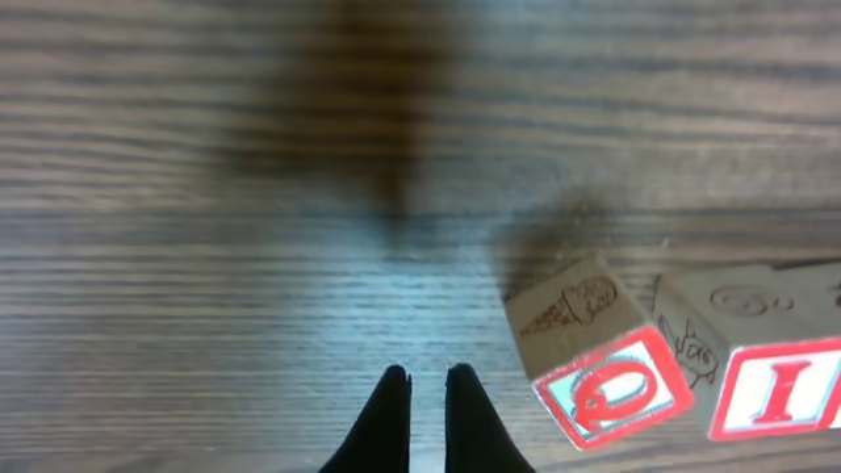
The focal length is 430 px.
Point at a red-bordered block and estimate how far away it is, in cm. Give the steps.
Position in the image: (618, 392)
Endpoints: (556, 419), (675, 363)
Apparent size = sqrt((675 - 556)^2 + (419 - 363)^2) = 132 px
Physical size ≈ 2.9 cm
Depth = focal length * physical size / apparent size = 430 * 2.9 / 132 = 9.4 cm
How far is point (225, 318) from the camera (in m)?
0.120
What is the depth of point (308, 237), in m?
0.109
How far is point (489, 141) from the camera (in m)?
0.099
